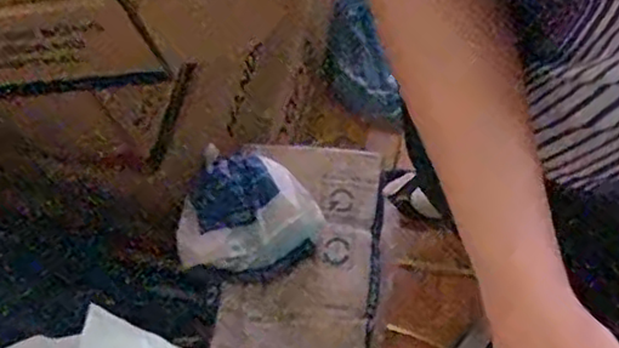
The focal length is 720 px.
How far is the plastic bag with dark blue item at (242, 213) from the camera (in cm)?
106.2
